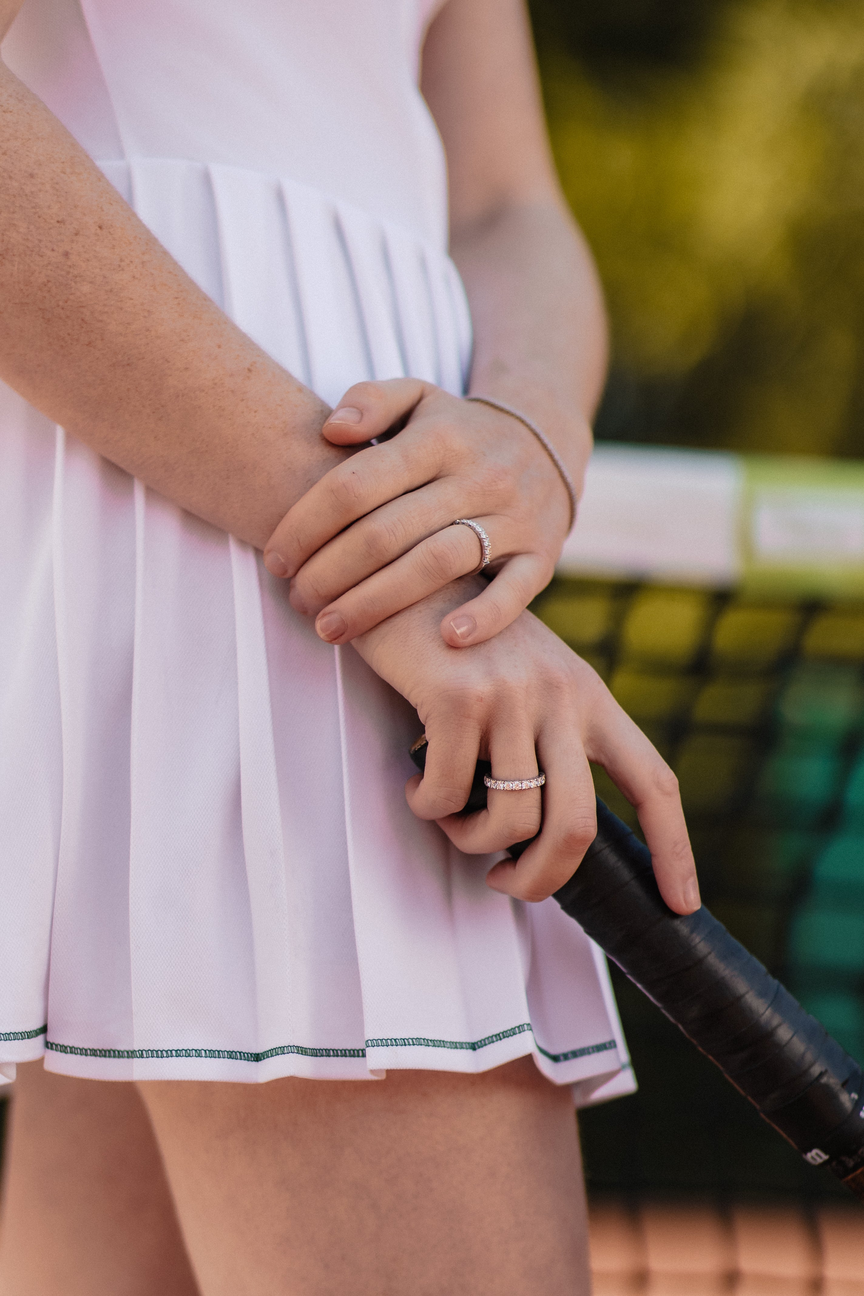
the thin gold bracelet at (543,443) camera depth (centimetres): 62
